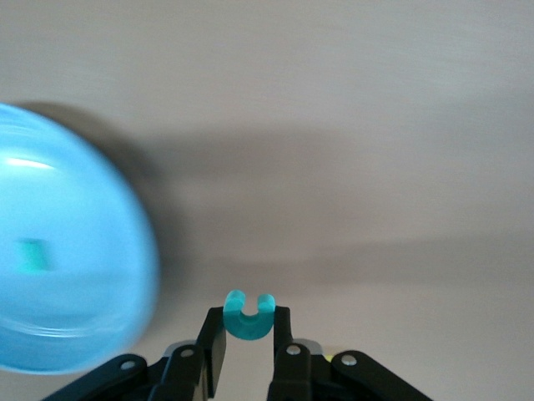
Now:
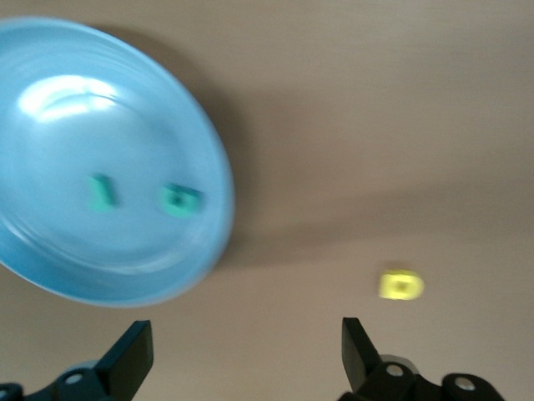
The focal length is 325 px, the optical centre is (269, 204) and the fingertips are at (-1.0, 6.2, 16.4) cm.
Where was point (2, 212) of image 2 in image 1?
out of view
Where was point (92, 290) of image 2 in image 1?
[32, 358]
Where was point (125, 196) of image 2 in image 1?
[59, 258]
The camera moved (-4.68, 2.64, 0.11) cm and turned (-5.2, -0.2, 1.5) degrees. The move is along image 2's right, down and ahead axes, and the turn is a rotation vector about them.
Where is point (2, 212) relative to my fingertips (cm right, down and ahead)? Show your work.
Same point in image 1: out of view, so can't triangulate
Depth by eye ≈ 23.8 cm
Right of the camera ≈ -19.9 cm
Down from the camera ≈ 0.6 cm
From the fingertips = (right, down, depth) − fingertips = (-19.9, 0.6, 23.8) − (-1.0, 6.2, 16.4) = (-18.9, -5.6, 7.4) cm
Would closing now pinch that exact spot? no
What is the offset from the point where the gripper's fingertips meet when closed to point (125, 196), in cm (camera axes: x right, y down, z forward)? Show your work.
Same point in image 1: (59, 258)
Lens distortion: small
Corrected for the turn = (59, 258) rotated by (5.2, 0.2, -1.5) degrees = (64, 233)
Parallax in x = 64 − 125 = -61 px
Pixels from centre = 64 − 269 = -205 px
Depth = (focal length × move right − pixels from centre × move ahead) ÷ parallax = (325 × (-4.68) − (-205) × 0.11) ÷ (-61) = (-1521 − (-22.55)) ÷ (-61) = -1498.45 ÷ (-61) = 24.6 cm
Right of the camera = (x − centre x) × depth ÷ focal length = (125 − 269) × 24.6 ÷ 325 = -10.9 cm
Down from the camera = (y − centre y) × depth ÷ focal length = (196 − 204) × 24.6 ÷ 325 = -0.6 cm
From the fingertips = (right, down, depth) − fingertips = (-10.9, -0.6, 24.6) − (-1.0, 6.2, 16.4) = (-9.9, -6.8, 8.2) cm
Would closing now pinch that exact spot? no
